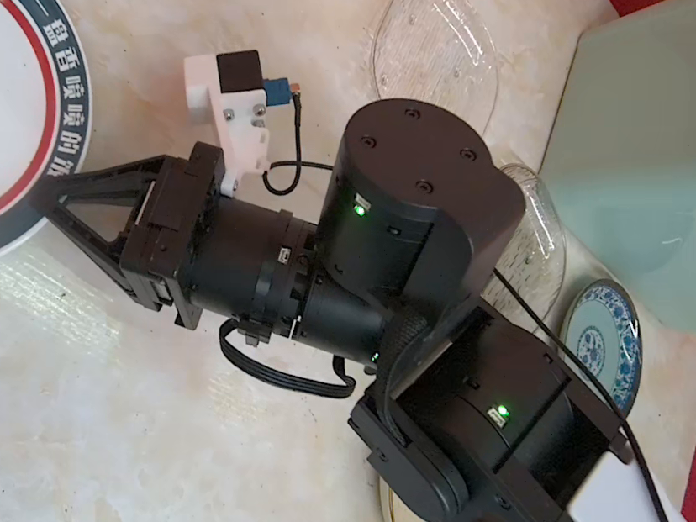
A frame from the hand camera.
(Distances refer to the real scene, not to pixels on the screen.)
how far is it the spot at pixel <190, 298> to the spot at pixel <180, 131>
approx. 5.2 inches

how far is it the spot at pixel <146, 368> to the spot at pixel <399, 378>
approx. 7.1 inches

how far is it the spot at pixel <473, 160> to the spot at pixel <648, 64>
approx. 17.2 inches

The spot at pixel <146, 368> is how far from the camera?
approx. 13.7 inches

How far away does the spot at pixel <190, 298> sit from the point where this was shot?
approx. 10.7 inches

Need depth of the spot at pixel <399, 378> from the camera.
approx. 9.6 inches

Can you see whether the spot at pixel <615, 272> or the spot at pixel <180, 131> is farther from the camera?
the spot at pixel <615, 272>

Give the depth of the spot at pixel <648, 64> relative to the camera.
approx. 22.7 inches

